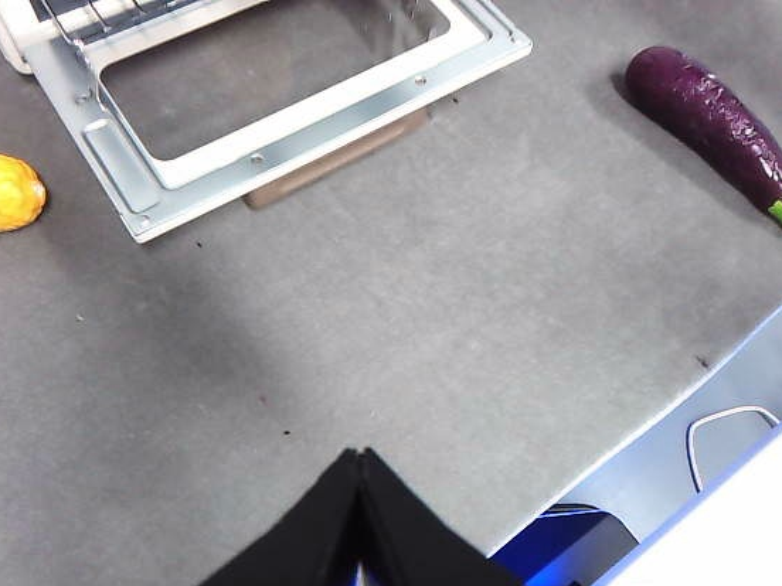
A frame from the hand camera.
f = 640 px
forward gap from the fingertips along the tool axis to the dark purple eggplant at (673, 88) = 37.9 cm.
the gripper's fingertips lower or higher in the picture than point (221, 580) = Higher.
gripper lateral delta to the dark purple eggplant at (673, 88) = Right by 21.9 cm.
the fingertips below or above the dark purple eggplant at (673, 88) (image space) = Below.
